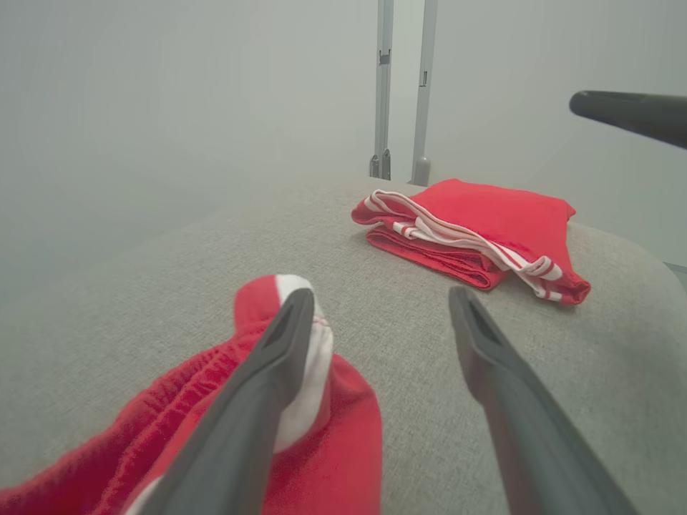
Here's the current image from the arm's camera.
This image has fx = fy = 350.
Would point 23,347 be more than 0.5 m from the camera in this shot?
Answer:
Nope
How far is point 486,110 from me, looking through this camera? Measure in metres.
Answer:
0.783 m
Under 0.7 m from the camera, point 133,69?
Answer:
Yep
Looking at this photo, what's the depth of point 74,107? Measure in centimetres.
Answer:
49.9 cm
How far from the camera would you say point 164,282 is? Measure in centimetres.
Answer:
28.8 cm
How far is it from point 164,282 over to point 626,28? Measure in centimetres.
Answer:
87.4 cm
